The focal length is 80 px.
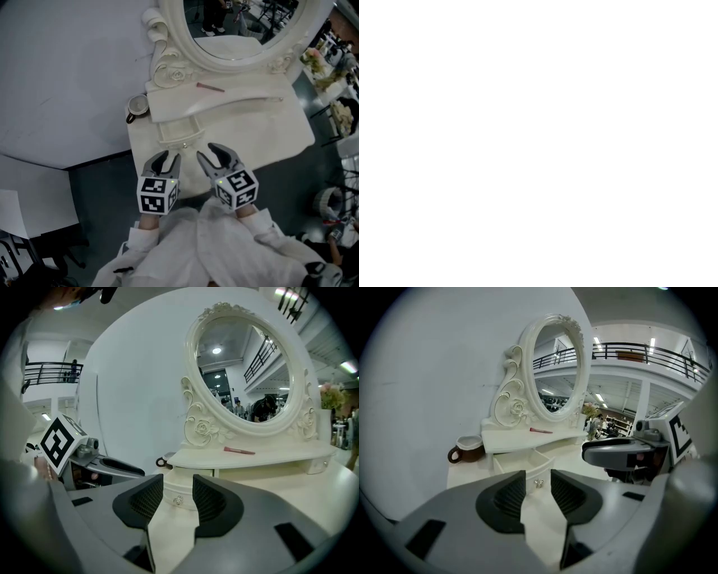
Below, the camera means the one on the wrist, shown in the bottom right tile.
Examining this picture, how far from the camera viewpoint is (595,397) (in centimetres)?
374.3

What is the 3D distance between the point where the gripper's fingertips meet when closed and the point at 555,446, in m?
0.41

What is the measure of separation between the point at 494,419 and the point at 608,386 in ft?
14.83

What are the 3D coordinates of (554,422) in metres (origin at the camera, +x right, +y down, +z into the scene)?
(0.098, -0.048, 0.517)

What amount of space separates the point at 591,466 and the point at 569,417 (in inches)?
14.86

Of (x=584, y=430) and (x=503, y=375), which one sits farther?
(x=584, y=430)

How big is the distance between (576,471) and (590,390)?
4.76 meters

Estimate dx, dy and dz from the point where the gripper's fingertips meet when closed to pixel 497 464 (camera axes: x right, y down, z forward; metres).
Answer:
(-0.111, 0.030, 0.077)

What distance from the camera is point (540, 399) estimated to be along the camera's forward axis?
0.37m

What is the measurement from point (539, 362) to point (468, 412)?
387.0 centimetres

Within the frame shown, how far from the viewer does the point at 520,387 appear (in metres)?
0.29

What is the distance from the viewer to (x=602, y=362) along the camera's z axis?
1.76m

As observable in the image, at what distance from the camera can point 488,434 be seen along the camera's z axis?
262 millimetres

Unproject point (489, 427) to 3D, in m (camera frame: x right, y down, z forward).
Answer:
(-0.182, -0.012, 0.283)

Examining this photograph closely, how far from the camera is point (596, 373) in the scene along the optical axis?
6.946 ft

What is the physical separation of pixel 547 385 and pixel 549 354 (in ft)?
4.23

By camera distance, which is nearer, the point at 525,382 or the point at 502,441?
the point at 502,441

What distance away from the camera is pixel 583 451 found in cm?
11.6

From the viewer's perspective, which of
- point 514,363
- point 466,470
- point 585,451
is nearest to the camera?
point 585,451

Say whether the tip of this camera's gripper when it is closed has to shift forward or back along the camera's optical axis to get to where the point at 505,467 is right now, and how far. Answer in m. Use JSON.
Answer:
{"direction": "forward", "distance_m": 0.139}

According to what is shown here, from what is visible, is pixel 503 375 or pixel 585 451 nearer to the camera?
pixel 585 451

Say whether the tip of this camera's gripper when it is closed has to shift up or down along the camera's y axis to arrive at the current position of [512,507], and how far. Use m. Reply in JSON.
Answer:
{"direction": "down", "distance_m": 0.028}

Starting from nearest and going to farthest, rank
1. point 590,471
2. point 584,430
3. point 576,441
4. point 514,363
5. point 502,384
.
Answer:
point 514,363
point 502,384
point 590,471
point 576,441
point 584,430

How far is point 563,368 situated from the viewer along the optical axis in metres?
2.89

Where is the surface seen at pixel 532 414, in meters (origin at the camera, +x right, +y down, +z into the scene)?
(-0.031, -0.074, 0.392)

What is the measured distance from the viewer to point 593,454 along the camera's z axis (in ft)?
0.34

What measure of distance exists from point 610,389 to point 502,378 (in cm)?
464.2
